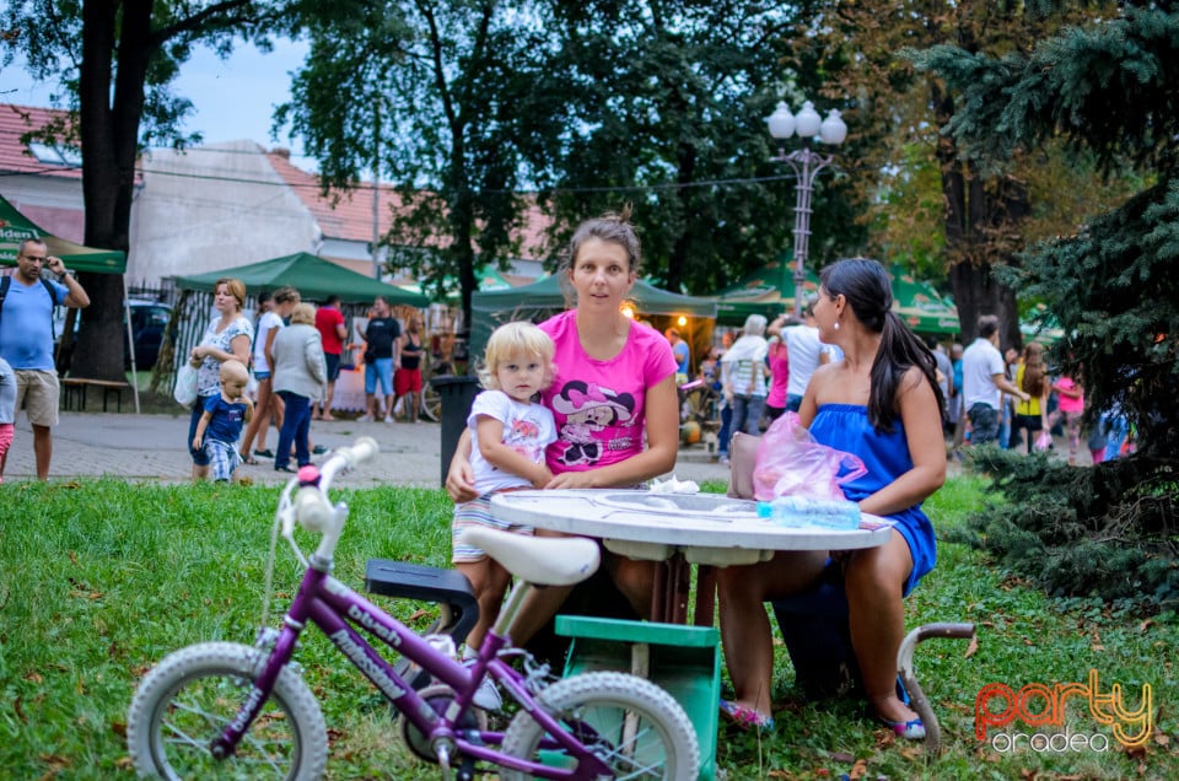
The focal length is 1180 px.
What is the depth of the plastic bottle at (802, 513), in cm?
349.4
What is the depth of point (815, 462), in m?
3.92
